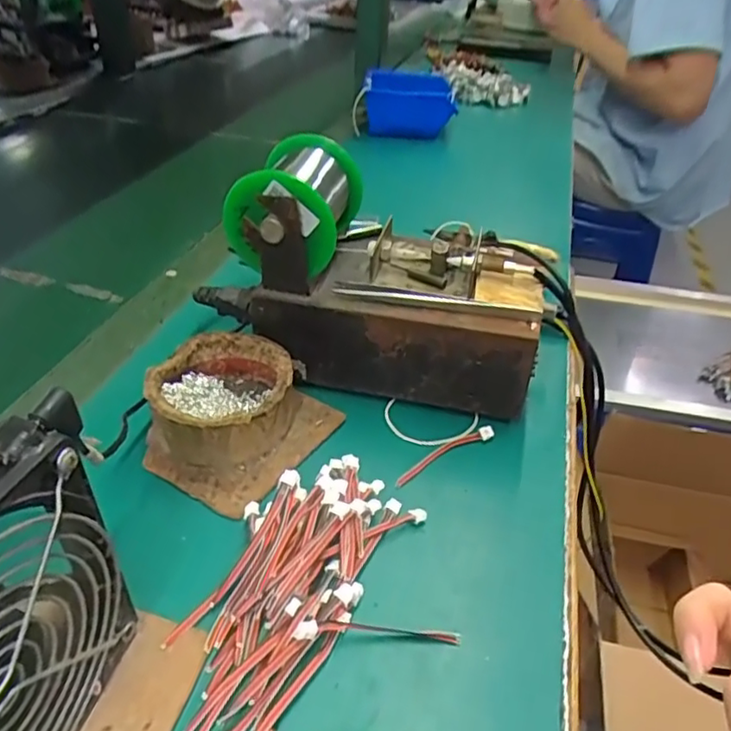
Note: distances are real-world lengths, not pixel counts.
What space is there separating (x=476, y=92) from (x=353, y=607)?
1084 mm

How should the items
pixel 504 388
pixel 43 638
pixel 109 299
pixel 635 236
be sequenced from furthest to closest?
pixel 635 236, pixel 109 299, pixel 504 388, pixel 43 638

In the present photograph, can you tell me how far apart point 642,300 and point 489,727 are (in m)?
1.24

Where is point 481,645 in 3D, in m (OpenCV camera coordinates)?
(0.053, 0.128, 0.276)

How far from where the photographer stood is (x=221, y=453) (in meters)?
0.34

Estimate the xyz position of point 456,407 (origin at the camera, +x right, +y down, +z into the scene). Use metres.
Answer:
(0.059, 0.027, 0.392)

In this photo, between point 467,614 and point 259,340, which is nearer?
point 467,614

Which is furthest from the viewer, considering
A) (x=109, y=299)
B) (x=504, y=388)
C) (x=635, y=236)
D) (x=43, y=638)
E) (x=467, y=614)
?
(x=635, y=236)

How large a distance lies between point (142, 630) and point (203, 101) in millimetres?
1099

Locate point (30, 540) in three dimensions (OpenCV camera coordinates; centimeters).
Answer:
(-10.6, 5.5, 19.0)

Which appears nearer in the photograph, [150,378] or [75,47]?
[150,378]

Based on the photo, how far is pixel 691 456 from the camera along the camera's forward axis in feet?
3.25

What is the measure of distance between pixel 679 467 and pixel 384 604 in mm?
897

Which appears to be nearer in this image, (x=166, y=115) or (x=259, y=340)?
(x=259, y=340)

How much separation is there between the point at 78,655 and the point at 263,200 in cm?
24.1

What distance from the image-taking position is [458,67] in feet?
3.71

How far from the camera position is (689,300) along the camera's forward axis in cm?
129.5

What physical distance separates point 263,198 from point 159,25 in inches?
48.73

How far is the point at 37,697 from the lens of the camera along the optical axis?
0.678 ft

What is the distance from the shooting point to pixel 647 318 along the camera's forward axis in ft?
4.13

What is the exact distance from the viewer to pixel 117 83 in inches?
41.33

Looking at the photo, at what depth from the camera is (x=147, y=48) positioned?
110.3 centimetres

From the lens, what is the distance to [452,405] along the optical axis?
0.39 meters
